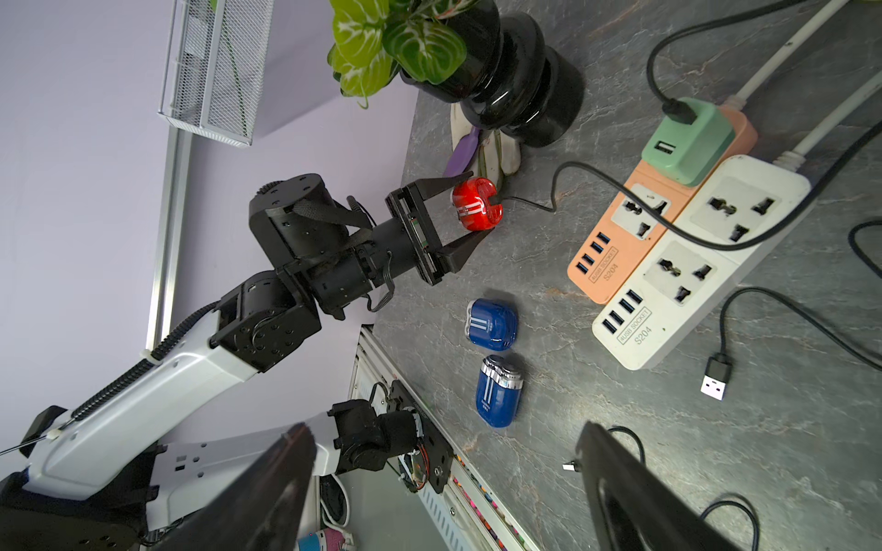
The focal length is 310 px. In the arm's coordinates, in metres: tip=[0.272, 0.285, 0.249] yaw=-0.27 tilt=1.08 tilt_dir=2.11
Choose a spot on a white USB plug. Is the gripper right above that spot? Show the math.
White USB plug: pixel (715, 381)
Where the gripper would land: (699, 378)
Offset right in the image ≈ 0.010 m
Offset up in the image ≈ 0.000 m
Image right, in the arm's axes = (cos(yaw), sin(yaw)) = (cos(-0.27), sin(-0.27)) = (0.964, -0.267)
Image up, in the arm's axes = (-sin(yaw), cos(yaw)) = (0.267, 0.964)
Move = offset right * image right + offset up * image up = 0.010 * (0.964, -0.267) + 0.000 * (0.267, 0.964) = (0.010, -0.003) m
Goal = tip + move = (0.272, 0.285) + (0.010, -0.003) = (0.282, 0.282) m
Length of the move = sqrt(0.010^2 + (-0.003)^2) = 0.010 m
Lined up (within 0.02 m)? 0.010 < 0.02, so yes
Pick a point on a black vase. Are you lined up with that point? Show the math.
Black vase: pixel (516, 81)
Where the gripper would land: (699, 378)
Offset right in the image ≈ -0.084 m
Offset up in the image ≈ 0.249 m
Image right, in the arm's axes = (cos(yaw), sin(yaw)) = (cos(-0.27), sin(-0.27)) = (0.964, -0.267)
Image up, in the arm's axes = (-sin(yaw), cos(yaw)) = (0.267, 0.964)
Move = offset right * image right + offset up * image up = -0.084 * (0.964, -0.267) + 0.249 * (0.267, 0.964) = (-0.014, 0.262) m
Goal = tip + move = (0.272, 0.285) + (-0.014, 0.262) = (0.258, 0.547) m
Length of the move = sqrt((-0.014)^2 + 0.262^2) = 0.262 m
Lined up (within 0.02 m)? 0.262 >= 0.02, so no
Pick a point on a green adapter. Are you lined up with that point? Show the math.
Green adapter: pixel (687, 143)
Where the gripper would land: (699, 378)
Offset right in the image ≈ 0.030 m (measured parallel to the ground, though from here the point appears left of the landing spot)
Offset up in the image ≈ 0.141 m
Image right, in the arm's axes = (cos(yaw), sin(yaw)) = (cos(-0.27), sin(-0.27)) = (0.964, -0.267)
Image up, in the arm's axes = (-sin(yaw), cos(yaw)) = (0.267, 0.964)
Move = offset right * image right + offset up * image up = 0.030 * (0.964, -0.267) + 0.141 * (0.267, 0.964) = (0.067, 0.128) m
Goal = tip + move = (0.272, 0.285) + (0.067, 0.128) = (0.339, 0.413) m
Length of the move = sqrt(0.067^2 + 0.128^2) = 0.144 m
Lined up (within 0.02 m)? 0.144 >= 0.02, so no
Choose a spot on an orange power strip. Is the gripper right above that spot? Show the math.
Orange power strip: pixel (620, 229)
Where the gripper would land: (699, 378)
Offset right in the image ≈ -0.032 m
Offset up in the image ≈ 0.112 m
Image right, in the arm's axes = (cos(yaw), sin(yaw)) = (cos(-0.27), sin(-0.27)) = (0.964, -0.267)
Image up, in the arm's axes = (-sin(yaw), cos(yaw)) = (0.267, 0.964)
Move = offset right * image right + offset up * image up = -0.032 * (0.964, -0.267) + 0.112 * (0.267, 0.964) = (-0.001, 0.117) m
Goal = tip + move = (0.272, 0.285) + (-0.001, 0.117) = (0.271, 0.402) m
Length of the move = sqrt((-0.001)^2 + 0.117^2) = 0.117 m
Lined up (within 0.02 m)? 0.117 >= 0.02, so no
